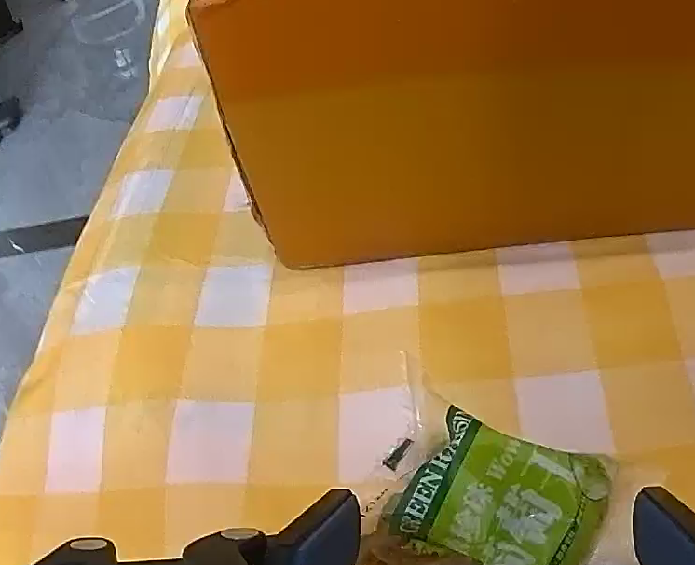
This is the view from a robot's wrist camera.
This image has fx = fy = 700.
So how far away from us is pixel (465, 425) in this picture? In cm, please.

~16.2 cm

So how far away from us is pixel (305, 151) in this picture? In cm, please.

~21.7 cm

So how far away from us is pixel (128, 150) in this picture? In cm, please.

~34.1 cm

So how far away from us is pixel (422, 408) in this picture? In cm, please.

~21.3 cm

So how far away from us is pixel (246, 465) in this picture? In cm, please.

~21.2 cm

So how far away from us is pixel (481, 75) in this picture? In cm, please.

~19.2 cm

